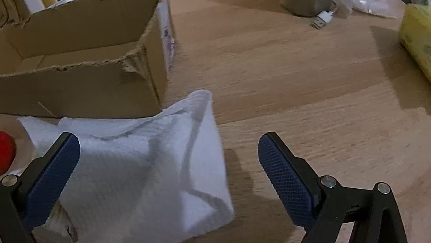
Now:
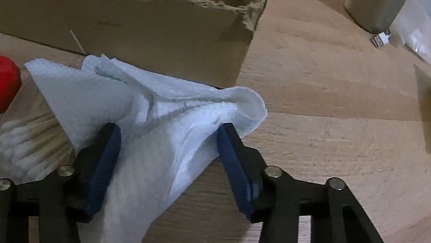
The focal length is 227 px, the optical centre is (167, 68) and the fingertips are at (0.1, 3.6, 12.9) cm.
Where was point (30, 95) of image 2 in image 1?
[24, 155]
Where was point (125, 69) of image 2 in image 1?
[75, 124]
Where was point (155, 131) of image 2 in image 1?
[97, 165]
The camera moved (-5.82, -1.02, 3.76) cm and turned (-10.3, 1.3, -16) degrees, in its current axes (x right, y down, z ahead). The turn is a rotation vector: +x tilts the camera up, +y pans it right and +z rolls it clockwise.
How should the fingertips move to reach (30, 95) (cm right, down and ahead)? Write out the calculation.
Match in image 1: (24, 155)
Lens distortion: too large to triangulate
Depth by eye ≈ 14.9 cm
Right of the camera ≈ -10.5 cm
Down from the camera ≈ 2.1 cm
Offset = (right, down, depth) − fingertips = (-10.5, 2.1, 14.9) − (0.1, 3.6, 12.9) = (-10.6, -1.5, 2.0) cm
Would closing now pinch that exact spot? no
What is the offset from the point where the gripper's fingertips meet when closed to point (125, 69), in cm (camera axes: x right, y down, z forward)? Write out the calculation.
Match in image 1: (75, 124)
Lens distortion: too large to triangulate
Depth by eye ≈ 14.3 cm
Right of the camera = (x − centre x) × depth ÷ focal length = (125 − 167) × 14.3 ÷ 227 = -2.6 cm
Down from the camera = (y − centre y) × depth ÷ focal length = (69 − 68) × 14.3 ÷ 227 = 0.1 cm
Offset = (right, down, depth) − fingertips = (-2.6, 0.1, 14.3) − (0.1, 3.6, 12.9) = (-2.7, -3.5, 1.4) cm
Would closing now pinch that exact spot? no
